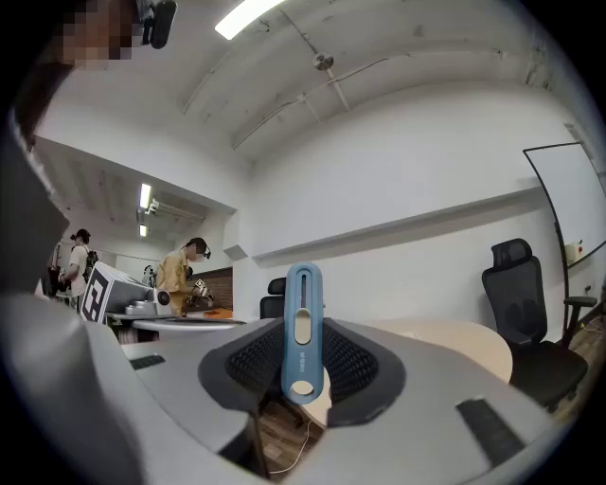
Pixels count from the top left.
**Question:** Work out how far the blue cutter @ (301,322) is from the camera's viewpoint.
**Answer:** 9.7 cm

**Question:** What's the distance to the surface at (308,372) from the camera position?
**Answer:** 8.0 cm

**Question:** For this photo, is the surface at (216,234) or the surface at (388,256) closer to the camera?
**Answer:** the surface at (388,256)

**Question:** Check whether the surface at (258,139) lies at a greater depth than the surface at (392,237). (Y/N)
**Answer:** Y

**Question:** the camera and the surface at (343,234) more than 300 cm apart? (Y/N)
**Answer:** N

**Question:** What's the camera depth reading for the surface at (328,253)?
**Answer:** 132.7 cm

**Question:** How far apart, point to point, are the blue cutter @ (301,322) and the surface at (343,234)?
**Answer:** 111.5 cm

